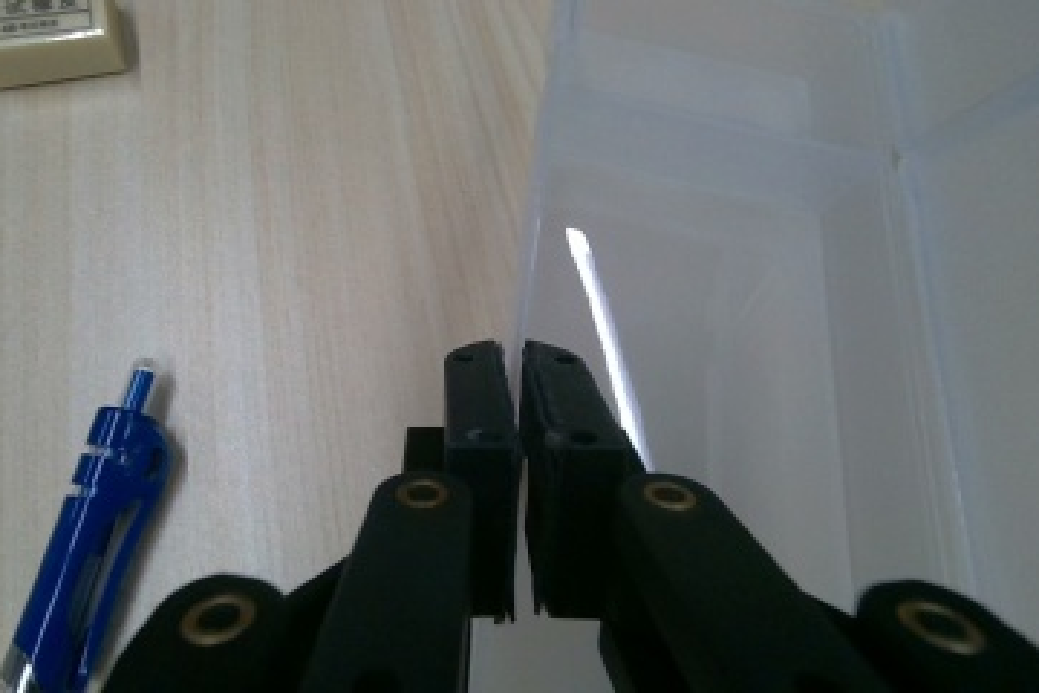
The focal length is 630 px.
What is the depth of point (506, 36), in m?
0.174
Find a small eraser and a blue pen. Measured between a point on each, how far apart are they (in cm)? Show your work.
Small eraser: at (44, 36), depth ≈ 14.6 cm
Blue pen: at (96, 532), depth ≈ 11.6 cm
Difference in the image plane ≈ 11.1 cm
Depth difference = 14.6 − 11.6 = 3.0 cm
Straight-line distance = √(difference in the image plane² + depth difference²) = √(11.1² + 3.0²) = 11.5 cm
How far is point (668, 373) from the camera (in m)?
0.107
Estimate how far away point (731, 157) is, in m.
0.123
